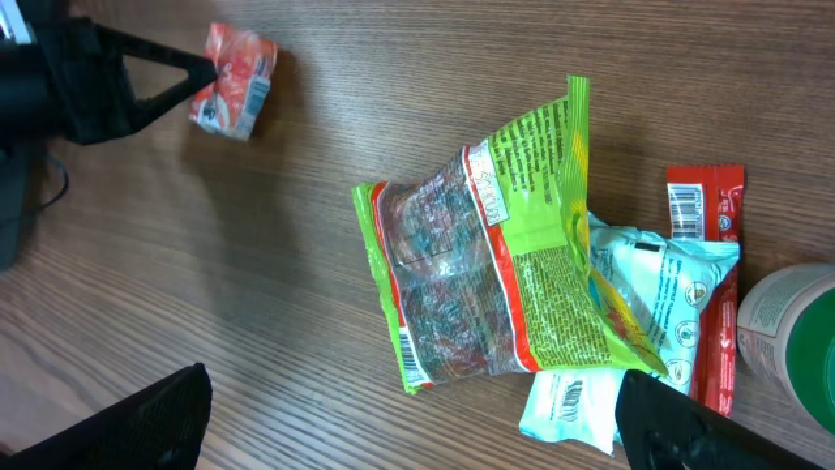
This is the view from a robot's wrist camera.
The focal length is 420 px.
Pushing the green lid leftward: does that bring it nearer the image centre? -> yes
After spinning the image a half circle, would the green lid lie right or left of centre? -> left
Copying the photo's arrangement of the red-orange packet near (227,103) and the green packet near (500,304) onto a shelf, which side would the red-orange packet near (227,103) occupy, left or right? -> left
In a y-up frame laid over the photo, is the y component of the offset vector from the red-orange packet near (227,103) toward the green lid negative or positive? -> negative
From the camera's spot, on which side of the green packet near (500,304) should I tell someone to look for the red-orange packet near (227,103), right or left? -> left
